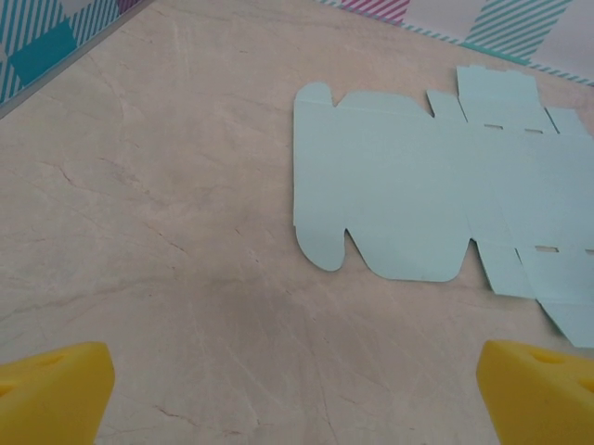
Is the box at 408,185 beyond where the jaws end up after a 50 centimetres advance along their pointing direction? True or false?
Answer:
false
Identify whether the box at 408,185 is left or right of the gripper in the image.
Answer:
Right, that's it.
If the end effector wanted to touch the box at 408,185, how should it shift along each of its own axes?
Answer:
Go 10.0 centimetres right, 3.6 centimetres down and 22.8 centimetres forward.
